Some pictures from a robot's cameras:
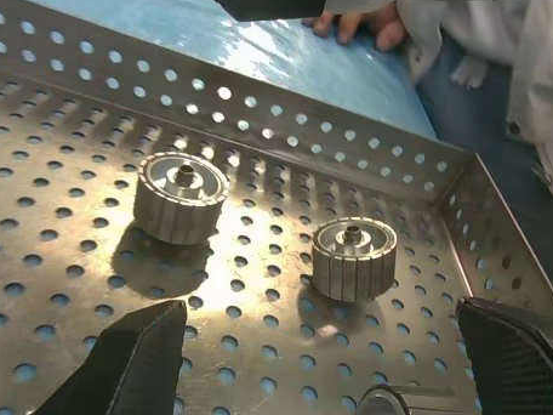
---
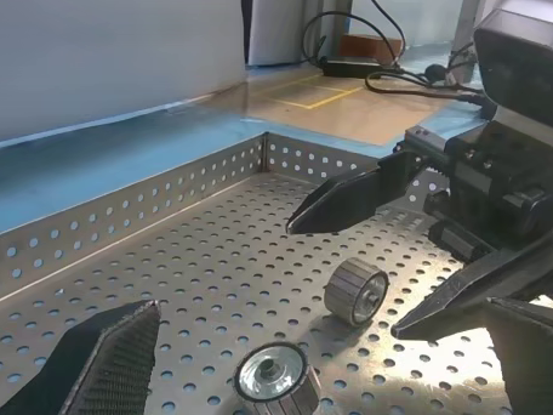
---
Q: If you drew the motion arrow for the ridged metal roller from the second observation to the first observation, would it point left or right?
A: Left
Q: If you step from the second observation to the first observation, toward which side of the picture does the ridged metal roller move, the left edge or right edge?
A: Left edge
